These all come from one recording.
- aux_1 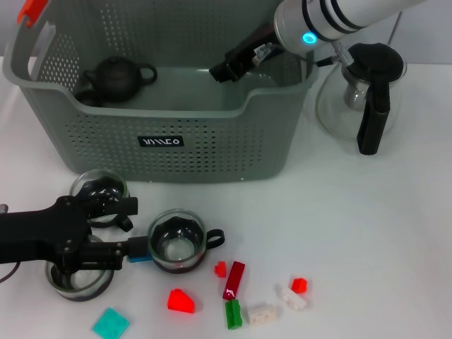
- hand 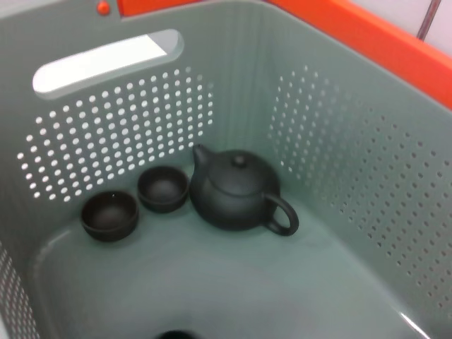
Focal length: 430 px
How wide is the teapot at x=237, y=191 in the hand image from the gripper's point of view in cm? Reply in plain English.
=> I'd put it at 8.3 cm.
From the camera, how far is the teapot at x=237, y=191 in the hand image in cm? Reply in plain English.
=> 37.1 cm, roughly.
